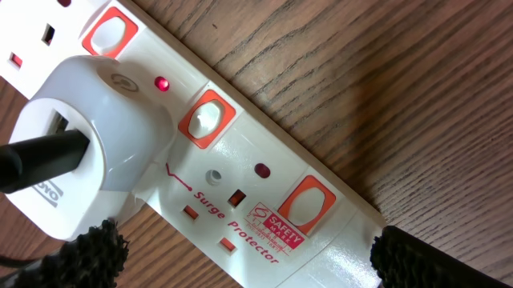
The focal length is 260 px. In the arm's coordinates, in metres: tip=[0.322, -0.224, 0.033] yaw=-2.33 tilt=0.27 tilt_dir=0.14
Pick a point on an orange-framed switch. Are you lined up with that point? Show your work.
Orange-framed switch: at (303, 209)
Where the gripper would land: (261, 216)
Error right in the image ≈ 0.016 m
Error up in the image ≈ 0.005 m
Image right, in the arm's axes = (cos(yaw), sin(yaw)) = (cos(-2.33), sin(-2.33)) = (-0.688, -0.725)
Image up, in the arm's axes = (-sin(yaw), cos(yaw)) = (0.725, -0.688)
Move = error right × image right + error up × image up = 0.016 × (-0.688, -0.725) + 0.005 × (0.725, -0.688) = (-0.007, -0.015) m
New position = tip + move = (0.322, -0.224) + (-0.007, -0.015) = (0.315, -0.239) m
Length of the move = √((-0.007)² + (-0.015)²) = 0.017 m
Lined up (within 0.02 m)? 0.017 < 0.02, so yes
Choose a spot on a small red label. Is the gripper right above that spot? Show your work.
Small red label: at (276, 225)
Where the gripper would land: (261, 216)
Error right in the image ≈ 0.006 m
Error up in the image ≈ -0.003 m
Image right, in the arm's axes = (cos(yaw), sin(yaw)) = (cos(-2.33), sin(-2.33)) = (-0.688, -0.725)
Image up, in the arm's axes = (-sin(yaw), cos(yaw)) = (0.725, -0.688)
Move = error right × image right + error up × image up = 0.006 × (-0.688, -0.725) + (-0.003) × (0.725, -0.688) = (-0.006, -0.002) m
New position = tip + move = (0.322, -0.224) + (-0.006, -0.002) = (0.316, -0.226) m
Length of the move = √((-0.006)² + (-0.002)²) = 0.006 m
Lined up (within 0.02 m)? 0.006 < 0.02, so yes
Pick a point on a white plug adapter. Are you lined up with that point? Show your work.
White plug adapter: at (91, 99)
Where the gripper would land: (261, 216)
Error right in the image ≈ -0.048 m
Error up in the image ≈ 0.051 m
Image right, in the arm's axes = (cos(yaw), sin(yaw)) = (cos(-2.33), sin(-2.33)) = (-0.688, -0.725)
Image up, in the arm's axes = (-sin(yaw), cos(yaw)) = (0.725, -0.688)
Move = error right × image right + error up × image up = -0.048 × (-0.688, -0.725) + 0.051 × (0.725, -0.688) = (0.070, 0.000) m
New position = tip + move = (0.322, -0.224) + (0.070, 0.000) = (0.392, -0.224) m
Length of the move = √(0.070² + 0.000²) = 0.070 m
Lined up (within 0.02 m)? 0.070 ≥ 0.02, so no
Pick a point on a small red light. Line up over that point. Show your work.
Small red light: at (163, 85)
Where the gripper would land: (261, 216)
Error right in the image ≈ -0.043 m
Error up in the image ≈ 0.053 m
Image right, in the arm's axes = (cos(yaw), sin(yaw)) = (cos(-2.33), sin(-2.33)) = (-0.688, -0.725)
Image up, in the arm's axes = (-sin(yaw), cos(yaw)) = (0.725, -0.688)
Move = error right × image right + error up × image up = -0.043 × (-0.688, -0.725) + 0.053 × (0.725, -0.688) = (0.068, -0.005) m
New position = tip + move = (0.322, -0.224) + (0.068, -0.005) = (0.390, -0.229) m
Length of the move = √(0.068² + (-0.005)²) = 0.068 m
Already lined up (within 0.02 m)? 0.068 ≥ 0.02, so no
